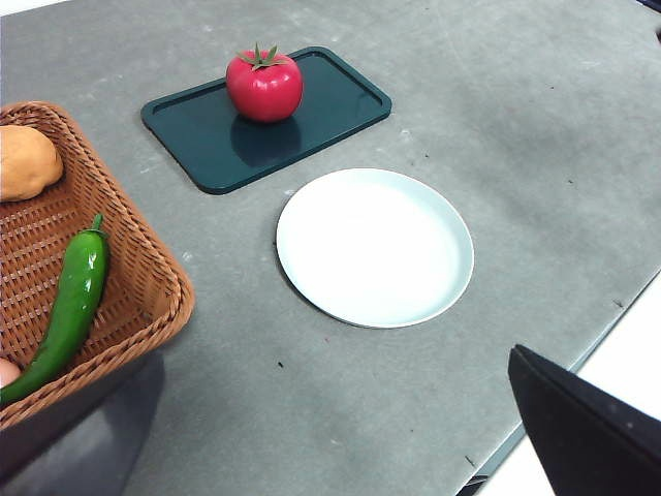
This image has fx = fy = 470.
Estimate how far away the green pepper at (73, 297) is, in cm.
36.5
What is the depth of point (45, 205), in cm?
43.4
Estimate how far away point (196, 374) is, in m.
0.367
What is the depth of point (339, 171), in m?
0.519
